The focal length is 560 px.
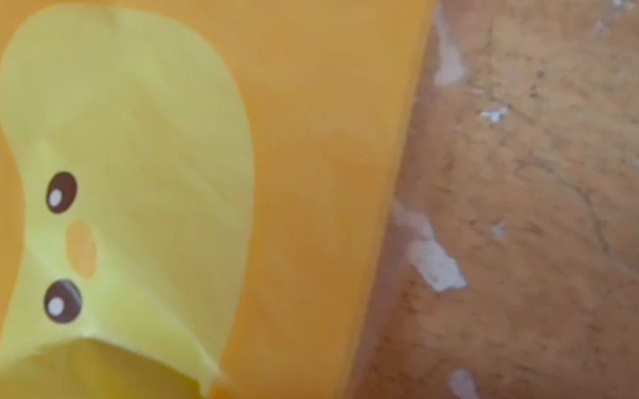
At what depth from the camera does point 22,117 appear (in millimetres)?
103

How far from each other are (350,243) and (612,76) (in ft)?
0.164

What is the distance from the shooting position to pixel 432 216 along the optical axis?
10.7 centimetres

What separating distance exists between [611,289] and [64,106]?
10.1 cm

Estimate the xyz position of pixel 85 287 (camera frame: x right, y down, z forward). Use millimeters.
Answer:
(-46, 16, 102)

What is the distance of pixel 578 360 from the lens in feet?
0.347

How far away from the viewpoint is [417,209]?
107mm

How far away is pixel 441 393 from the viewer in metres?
0.105

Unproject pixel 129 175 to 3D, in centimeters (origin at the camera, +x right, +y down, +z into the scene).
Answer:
(-3.7, -0.4, 10.3)

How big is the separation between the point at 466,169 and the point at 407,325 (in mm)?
28

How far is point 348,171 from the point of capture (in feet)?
0.351

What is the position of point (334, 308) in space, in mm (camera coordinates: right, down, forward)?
(1, 18, 105)

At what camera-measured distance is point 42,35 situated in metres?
0.105

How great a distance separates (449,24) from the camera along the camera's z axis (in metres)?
0.110

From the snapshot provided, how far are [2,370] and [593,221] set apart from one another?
110 mm

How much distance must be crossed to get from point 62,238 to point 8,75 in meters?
0.035

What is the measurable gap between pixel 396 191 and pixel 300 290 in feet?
0.079

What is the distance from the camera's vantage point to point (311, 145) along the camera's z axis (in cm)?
10.7
